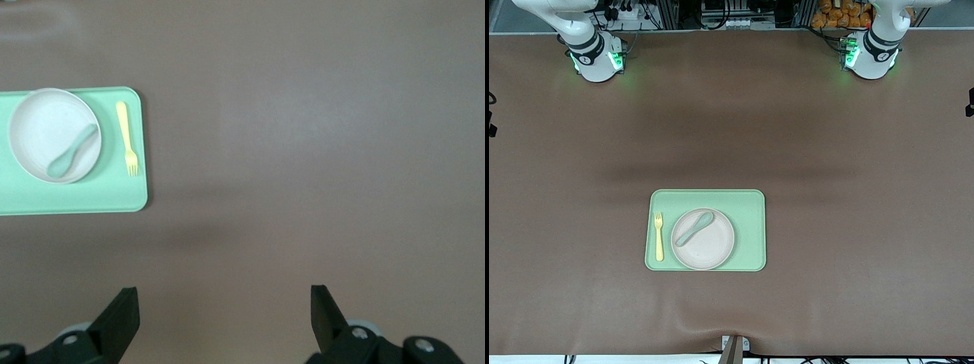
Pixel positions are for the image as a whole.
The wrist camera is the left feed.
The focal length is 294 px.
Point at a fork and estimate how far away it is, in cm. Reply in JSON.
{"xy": [126, 138], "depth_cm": 62.5}
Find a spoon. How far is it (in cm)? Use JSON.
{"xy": [72, 151], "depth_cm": 63.2}
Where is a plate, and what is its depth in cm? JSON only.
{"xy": [46, 129], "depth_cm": 63.0}
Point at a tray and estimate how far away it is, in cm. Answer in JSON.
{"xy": [91, 193], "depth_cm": 64.5}
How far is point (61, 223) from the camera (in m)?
0.66
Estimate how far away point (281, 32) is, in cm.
59.5
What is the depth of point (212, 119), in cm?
62.1
